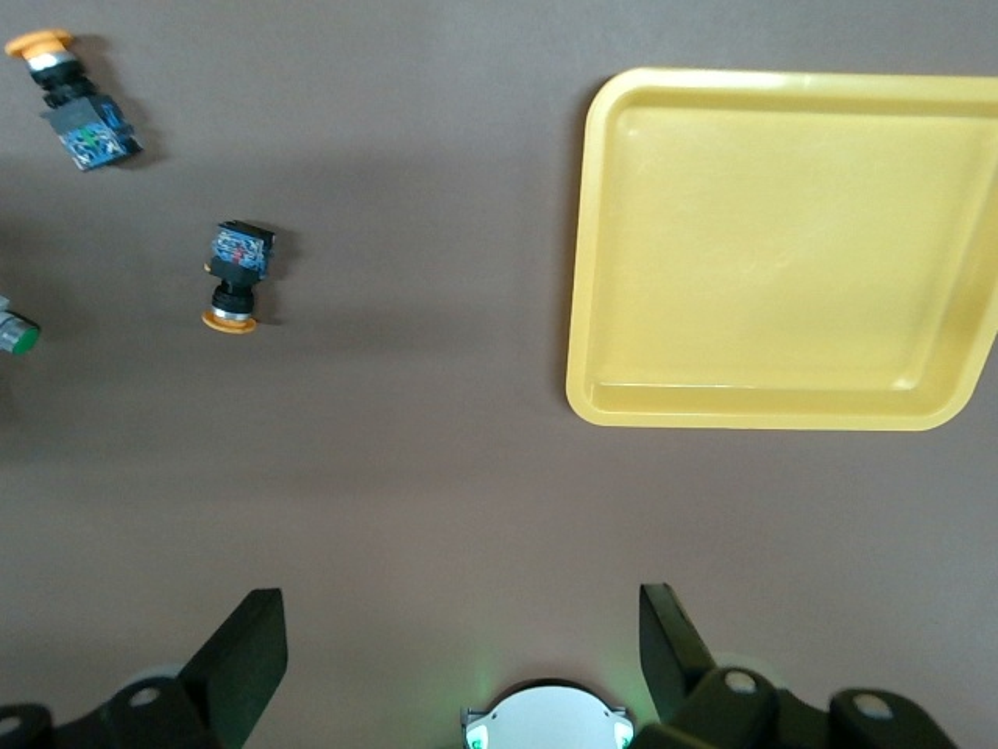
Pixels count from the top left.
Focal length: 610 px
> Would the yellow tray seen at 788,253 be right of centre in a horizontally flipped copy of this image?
no
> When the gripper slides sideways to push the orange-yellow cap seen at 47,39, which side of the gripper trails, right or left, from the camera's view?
right
